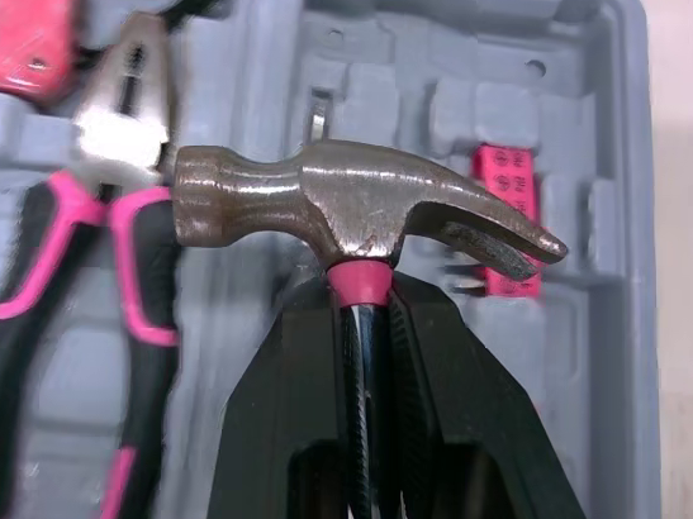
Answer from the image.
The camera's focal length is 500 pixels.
Is the hammer seen at x=349, y=204 or is the spot at pixel x=94, y=253 the farther one from the camera? Answer in a sentence.
Of the hammer seen at x=349, y=204 and the spot at pixel x=94, y=253, the camera is farther from the spot at pixel x=94, y=253.
Is the spot at pixel x=484, y=370 or is the spot at pixel x=147, y=318 the farther one from the camera? Answer in a sentence.
Of the spot at pixel x=484, y=370 and the spot at pixel x=147, y=318, the camera is farther from the spot at pixel x=147, y=318.
Is the spot at pixel x=689, y=61 or is the spot at pixel x=39, y=181 the farther one from the camera? Answer in a sentence.
Of the spot at pixel x=689, y=61 and the spot at pixel x=39, y=181, the camera is farther from the spot at pixel x=689, y=61.
Is the spot at pixel x=679, y=0 or is the spot at pixel x=459, y=181 the farther one from the camera? Answer in a sentence.
Of the spot at pixel x=679, y=0 and the spot at pixel x=459, y=181, the camera is farther from the spot at pixel x=679, y=0.
